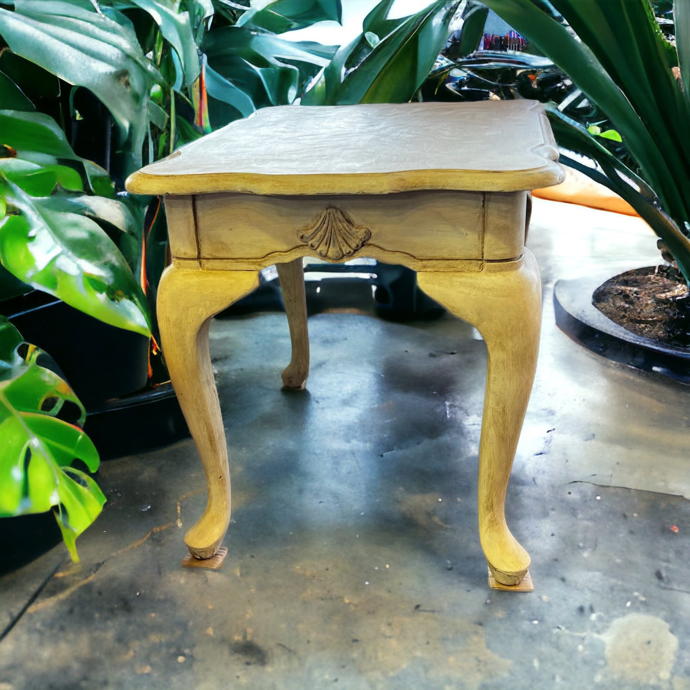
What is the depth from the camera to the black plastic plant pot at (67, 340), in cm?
106.4
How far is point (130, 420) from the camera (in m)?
1.157
